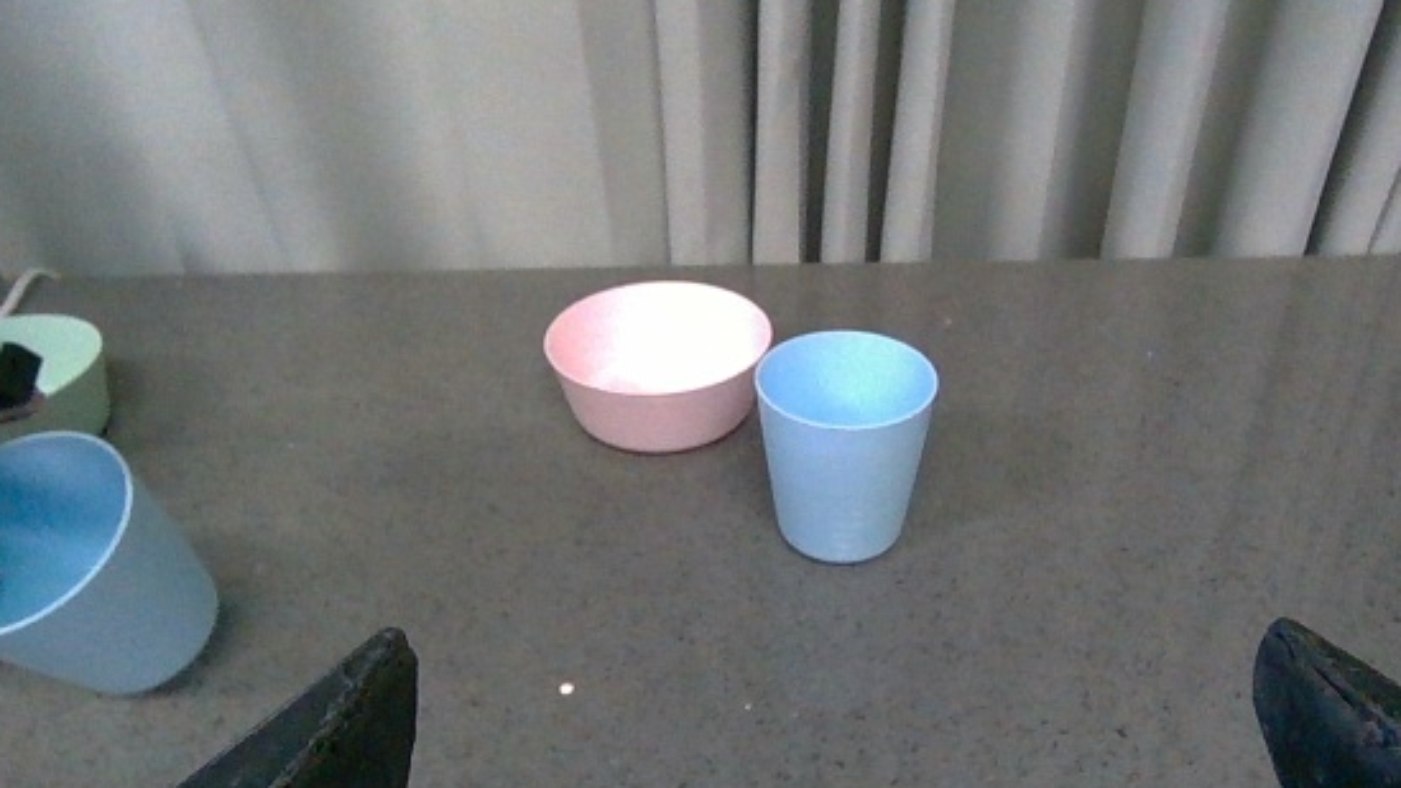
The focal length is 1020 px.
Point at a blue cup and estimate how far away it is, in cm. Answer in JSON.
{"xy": [845, 399], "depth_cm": 47.2}
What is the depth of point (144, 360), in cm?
61.8
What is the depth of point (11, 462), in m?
0.379
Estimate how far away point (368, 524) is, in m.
0.483
